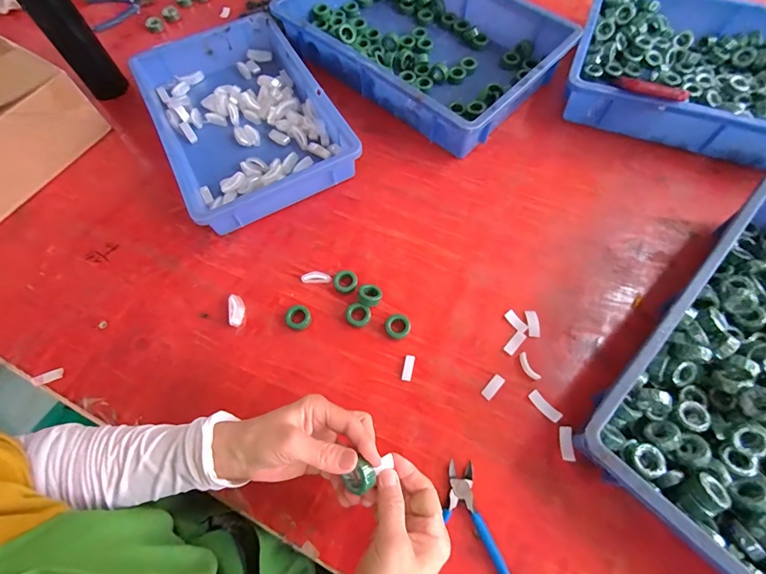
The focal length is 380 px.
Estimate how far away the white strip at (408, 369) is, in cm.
46.0
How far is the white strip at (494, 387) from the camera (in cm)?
44.8
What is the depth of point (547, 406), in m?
0.433
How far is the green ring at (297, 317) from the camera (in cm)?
48.7
